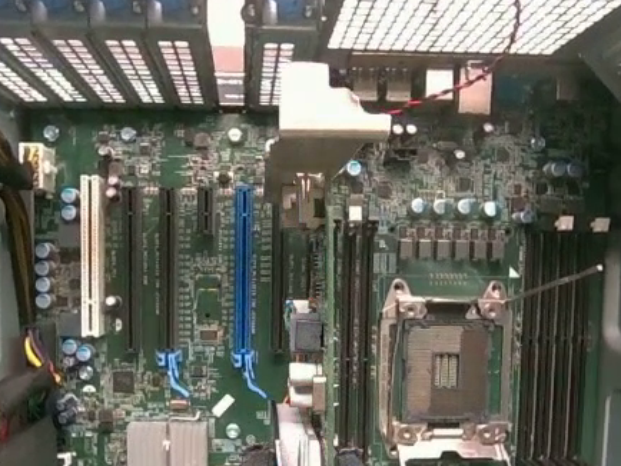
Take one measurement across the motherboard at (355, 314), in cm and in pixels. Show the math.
Real span: about 31.8 cm
Opposite edges: (39, 314), (597, 314)
Apparent span = 597 - 39 = 558 px
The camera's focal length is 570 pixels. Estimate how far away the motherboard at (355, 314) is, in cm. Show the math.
Depth = focal length * real span / apparent span = 570 * 31.8 / 558 = 32.5 cm
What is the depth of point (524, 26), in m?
0.25
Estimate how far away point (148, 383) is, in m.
0.32
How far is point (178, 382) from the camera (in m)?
0.31
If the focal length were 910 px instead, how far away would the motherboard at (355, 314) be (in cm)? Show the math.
Depth = focal length * real span / apparent span = 910 * 31.8 / 558 = 51.9 cm
